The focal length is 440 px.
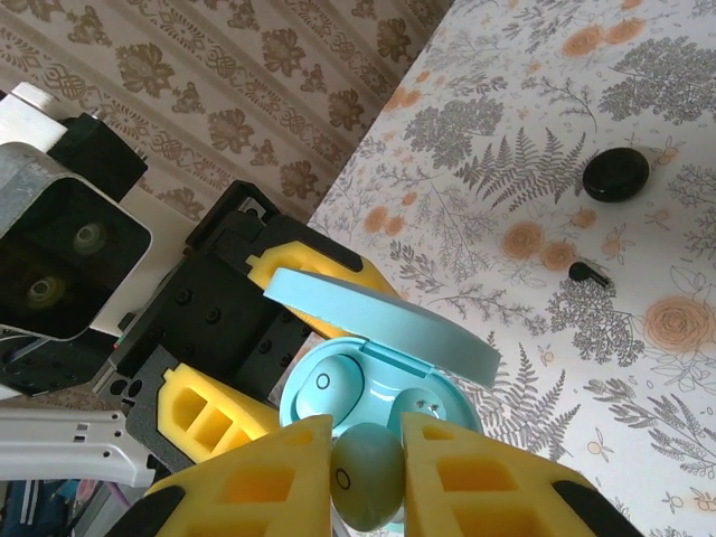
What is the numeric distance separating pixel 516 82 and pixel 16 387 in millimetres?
545

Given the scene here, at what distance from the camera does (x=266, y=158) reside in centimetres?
70.3

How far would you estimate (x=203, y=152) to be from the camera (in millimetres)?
653

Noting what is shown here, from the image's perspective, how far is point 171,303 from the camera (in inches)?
6.11

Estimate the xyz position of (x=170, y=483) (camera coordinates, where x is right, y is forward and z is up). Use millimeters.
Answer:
(-28, 65, -32)

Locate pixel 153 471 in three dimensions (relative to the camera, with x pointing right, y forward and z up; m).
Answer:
(-0.191, 0.398, -0.187)

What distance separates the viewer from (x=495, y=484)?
0.233 ft

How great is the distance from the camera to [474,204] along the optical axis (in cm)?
47.5

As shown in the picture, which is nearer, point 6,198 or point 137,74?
point 6,198

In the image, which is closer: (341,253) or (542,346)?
(341,253)

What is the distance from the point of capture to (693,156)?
1.117ft

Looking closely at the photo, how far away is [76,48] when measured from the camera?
1.748 ft

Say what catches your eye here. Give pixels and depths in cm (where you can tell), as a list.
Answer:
- small black scrap [587,273]: 35.2 cm
- flat black round disc [615,175]: 35.7 cm
- empty socket [421,407]

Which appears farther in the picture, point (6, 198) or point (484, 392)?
point (484, 392)

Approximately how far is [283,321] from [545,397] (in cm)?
25.2

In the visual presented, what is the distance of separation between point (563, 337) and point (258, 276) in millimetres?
290

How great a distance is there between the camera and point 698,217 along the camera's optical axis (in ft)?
1.050

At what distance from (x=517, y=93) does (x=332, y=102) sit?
0.326 meters
